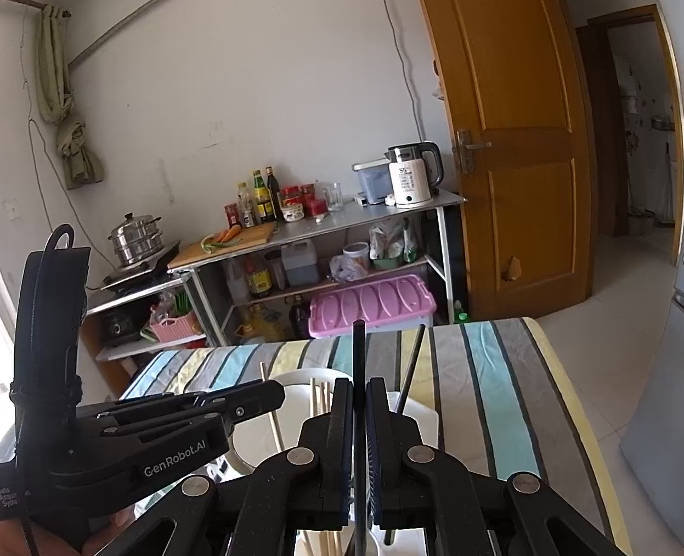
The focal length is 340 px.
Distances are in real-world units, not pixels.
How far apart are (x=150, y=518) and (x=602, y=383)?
5.110 feet

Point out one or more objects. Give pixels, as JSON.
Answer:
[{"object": "black chopstick", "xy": [358, 352]}]

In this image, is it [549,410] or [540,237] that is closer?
[549,410]

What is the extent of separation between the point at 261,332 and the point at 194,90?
129.5 cm

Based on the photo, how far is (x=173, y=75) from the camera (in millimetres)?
1355

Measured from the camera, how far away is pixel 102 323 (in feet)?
4.66

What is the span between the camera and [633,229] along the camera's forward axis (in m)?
2.24

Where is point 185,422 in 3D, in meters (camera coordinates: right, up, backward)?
(-0.069, -0.061, -0.126)

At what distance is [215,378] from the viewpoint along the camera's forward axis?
530mm

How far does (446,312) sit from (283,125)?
1173mm

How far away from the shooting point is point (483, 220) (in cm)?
137.1

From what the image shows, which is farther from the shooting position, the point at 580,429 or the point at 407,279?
the point at 407,279

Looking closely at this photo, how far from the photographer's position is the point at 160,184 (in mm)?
1552

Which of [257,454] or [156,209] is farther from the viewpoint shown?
[156,209]

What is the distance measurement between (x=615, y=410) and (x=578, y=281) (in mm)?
841

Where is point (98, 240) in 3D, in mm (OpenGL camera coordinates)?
(-1377, 242, -1544)

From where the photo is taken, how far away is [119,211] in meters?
1.57

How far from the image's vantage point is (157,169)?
1524 millimetres
